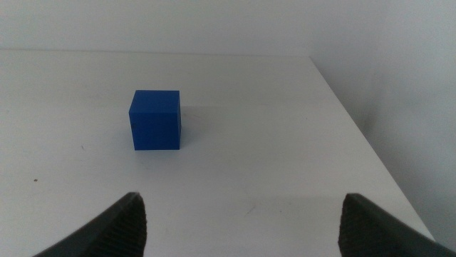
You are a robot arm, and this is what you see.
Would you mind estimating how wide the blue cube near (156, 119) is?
Best guess: 5.5 cm.
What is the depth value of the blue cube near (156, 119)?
About 35.6 cm.
